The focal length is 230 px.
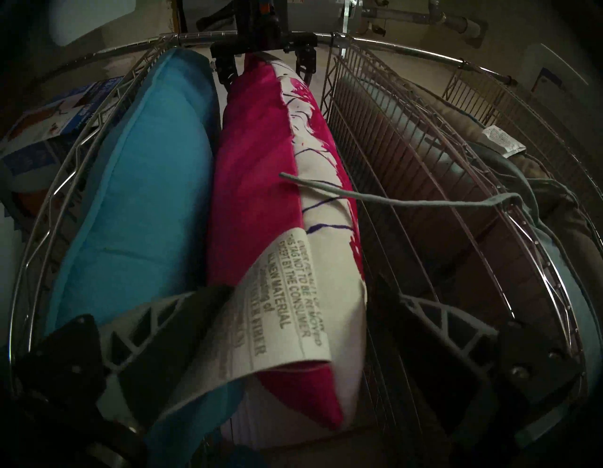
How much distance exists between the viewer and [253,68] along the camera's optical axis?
0.957ft

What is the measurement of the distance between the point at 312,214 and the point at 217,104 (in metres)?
0.296

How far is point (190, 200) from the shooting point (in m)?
0.180

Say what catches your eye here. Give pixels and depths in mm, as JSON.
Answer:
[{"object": "white care tag", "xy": [287, 313], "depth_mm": 88}]

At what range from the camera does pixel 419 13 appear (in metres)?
1.638

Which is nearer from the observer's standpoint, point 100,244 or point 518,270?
point 100,244

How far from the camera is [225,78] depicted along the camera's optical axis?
30.9cm

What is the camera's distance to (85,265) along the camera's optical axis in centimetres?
10.8

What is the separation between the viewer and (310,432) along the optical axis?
1.632 feet

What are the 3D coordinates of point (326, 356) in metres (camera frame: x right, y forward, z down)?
(0.010, 0.079, 0.046)

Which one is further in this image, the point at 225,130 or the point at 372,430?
the point at 372,430

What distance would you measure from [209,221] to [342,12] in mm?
2273

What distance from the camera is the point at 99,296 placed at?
4.19 inches

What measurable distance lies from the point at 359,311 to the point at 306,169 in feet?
0.347

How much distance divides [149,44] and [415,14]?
2.441 metres

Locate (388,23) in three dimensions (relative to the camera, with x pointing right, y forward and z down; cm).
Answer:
(95.0, 204.1, -216.1)

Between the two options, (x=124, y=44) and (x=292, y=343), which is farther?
(x=124, y=44)

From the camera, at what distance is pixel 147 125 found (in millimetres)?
173
